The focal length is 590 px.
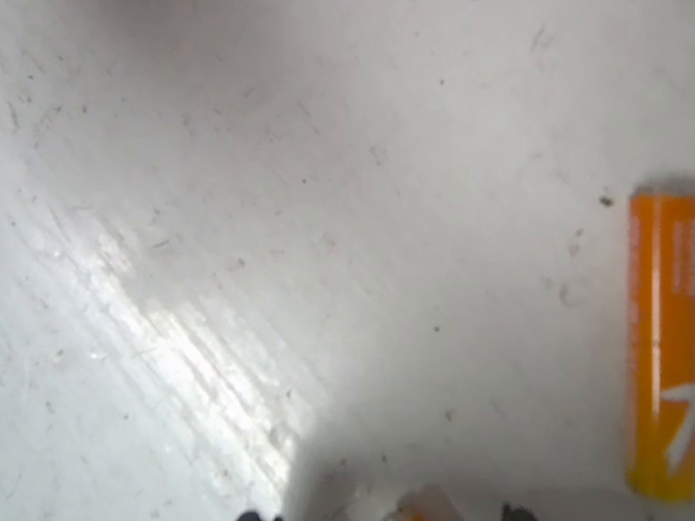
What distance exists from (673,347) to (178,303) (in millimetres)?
83

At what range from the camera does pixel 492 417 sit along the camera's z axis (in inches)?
3.95

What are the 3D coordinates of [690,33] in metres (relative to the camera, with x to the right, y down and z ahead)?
(0.055, -0.034, 0.088)

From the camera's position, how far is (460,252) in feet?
0.324

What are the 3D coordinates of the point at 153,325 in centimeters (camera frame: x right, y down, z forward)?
(-3.5, 1.1, 11.2)

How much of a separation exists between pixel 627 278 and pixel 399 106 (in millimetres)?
46

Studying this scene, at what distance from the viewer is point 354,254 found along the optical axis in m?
0.103

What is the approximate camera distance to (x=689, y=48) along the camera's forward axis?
0.089m

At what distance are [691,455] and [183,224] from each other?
90 millimetres

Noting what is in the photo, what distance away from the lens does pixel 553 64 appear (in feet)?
0.305

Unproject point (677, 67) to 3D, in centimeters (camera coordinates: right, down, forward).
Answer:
(5.3, -2.9, 8.9)

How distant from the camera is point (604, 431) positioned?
0.097 m

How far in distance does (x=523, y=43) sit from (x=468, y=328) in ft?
0.150

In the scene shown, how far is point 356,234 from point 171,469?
0.175 feet

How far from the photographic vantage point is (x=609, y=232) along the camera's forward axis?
0.094m

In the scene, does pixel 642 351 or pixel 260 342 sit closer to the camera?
pixel 642 351

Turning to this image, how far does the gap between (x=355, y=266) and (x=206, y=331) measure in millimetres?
30

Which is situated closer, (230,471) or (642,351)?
(642,351)

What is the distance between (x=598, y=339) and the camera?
0.313 ft

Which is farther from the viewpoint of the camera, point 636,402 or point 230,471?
point 230,471

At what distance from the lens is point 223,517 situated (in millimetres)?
113
